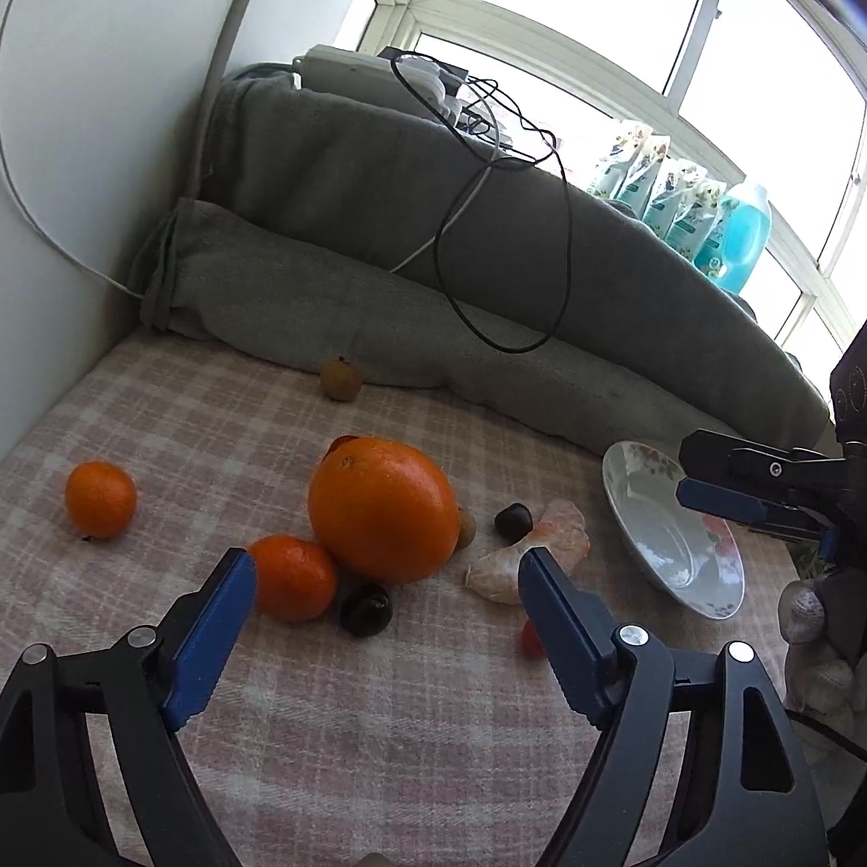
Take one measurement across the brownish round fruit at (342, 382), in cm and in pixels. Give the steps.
Actual size ≈ 3.0 cm
Endpoints: (321, 368), (357, 392)
Size in pixels = √((357 − 321)² + (392 − 368)²) = 43 px
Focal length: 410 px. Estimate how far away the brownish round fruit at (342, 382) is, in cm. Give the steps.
Depth = focal length × actual size / size in pixels = 410 × 3.0 / 43 = 28.6 cm
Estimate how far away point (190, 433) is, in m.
0.221
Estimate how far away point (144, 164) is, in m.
0.202
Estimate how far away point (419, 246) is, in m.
0.297
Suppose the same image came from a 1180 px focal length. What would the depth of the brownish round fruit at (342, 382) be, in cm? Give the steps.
Depth = focal length × actual size / size in pixels = 1180 × 3.0 / 43 = 82.3 cm
